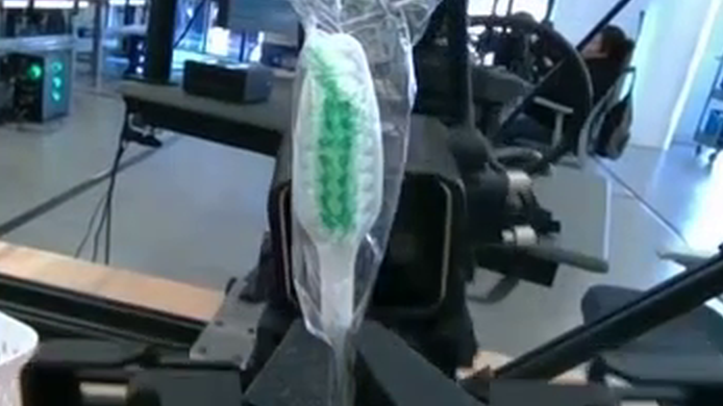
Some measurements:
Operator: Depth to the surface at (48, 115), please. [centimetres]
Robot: 441.3 centimetres.
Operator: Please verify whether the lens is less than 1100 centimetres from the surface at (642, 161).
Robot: Yes.
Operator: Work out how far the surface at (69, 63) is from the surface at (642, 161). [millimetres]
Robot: 4166 millimetres.
